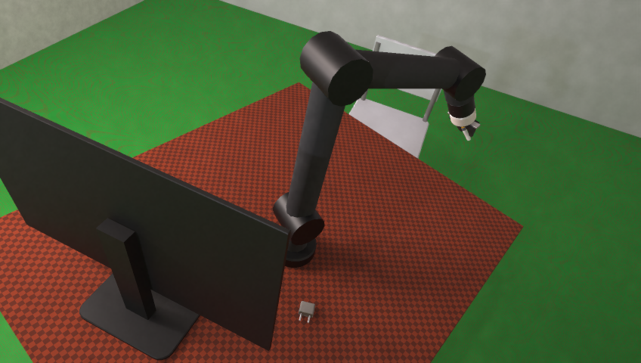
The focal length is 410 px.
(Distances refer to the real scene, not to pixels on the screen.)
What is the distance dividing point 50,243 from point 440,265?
94.2 centimetres

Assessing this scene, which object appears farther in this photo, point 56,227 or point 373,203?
point 373,203

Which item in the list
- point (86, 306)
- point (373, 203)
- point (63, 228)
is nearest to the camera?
point (63, 228)

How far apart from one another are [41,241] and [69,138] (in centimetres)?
50.3

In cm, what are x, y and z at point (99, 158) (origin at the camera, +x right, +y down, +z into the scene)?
(-30.8, -3.2, 56.6)

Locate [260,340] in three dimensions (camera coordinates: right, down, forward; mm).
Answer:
(-108, 286, 732)

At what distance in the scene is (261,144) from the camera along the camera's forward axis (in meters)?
1.279

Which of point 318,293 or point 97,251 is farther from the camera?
point 318,293

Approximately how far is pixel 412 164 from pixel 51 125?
3.338 feet

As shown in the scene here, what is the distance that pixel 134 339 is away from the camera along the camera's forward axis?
803 mm

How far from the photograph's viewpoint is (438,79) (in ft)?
2.702

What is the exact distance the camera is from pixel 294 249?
96.9 cm

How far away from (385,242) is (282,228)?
63.2cm

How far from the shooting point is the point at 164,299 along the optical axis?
868mm

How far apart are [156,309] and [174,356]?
10.6 centimetres

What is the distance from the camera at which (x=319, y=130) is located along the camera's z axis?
0.723m

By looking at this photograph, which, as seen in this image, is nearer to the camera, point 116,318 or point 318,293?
point 116,318

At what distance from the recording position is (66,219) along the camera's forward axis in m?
0.748

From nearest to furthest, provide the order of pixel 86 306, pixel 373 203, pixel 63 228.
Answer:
pixel 63 228 → pixel 86 306 → pixel 373 203

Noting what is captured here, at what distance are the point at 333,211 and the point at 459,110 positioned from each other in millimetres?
421

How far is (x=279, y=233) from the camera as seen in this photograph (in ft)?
1.651

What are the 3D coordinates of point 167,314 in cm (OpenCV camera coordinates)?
(-31.9, 27.8, 84.6)

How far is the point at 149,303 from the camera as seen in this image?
0.808 m
